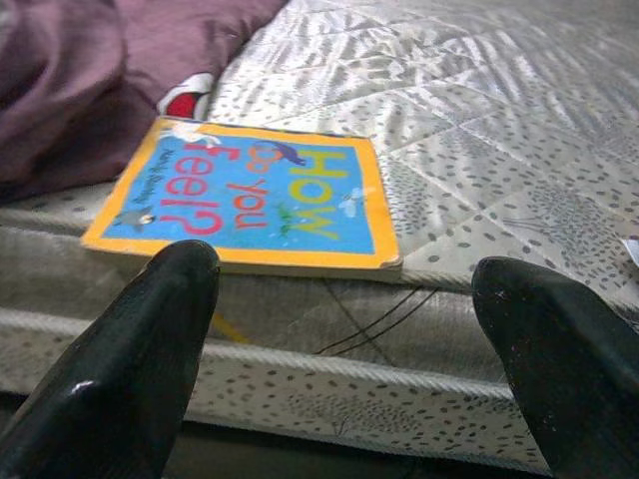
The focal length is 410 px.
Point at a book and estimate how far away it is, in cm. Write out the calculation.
Location: (250, 195)
Opposite edges: (117, 183), (386, 208)
Span in the image = sqrt((386 - 117)**2 + (208 - 183)**2) = 270 px
Real span ~ 18.7 cm
Depth = focal length * real span / span in the image = 410 * 18.7 / 270 = 28.4 cm
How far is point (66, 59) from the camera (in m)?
0.27
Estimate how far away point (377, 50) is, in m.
0.56
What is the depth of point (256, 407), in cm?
33.1
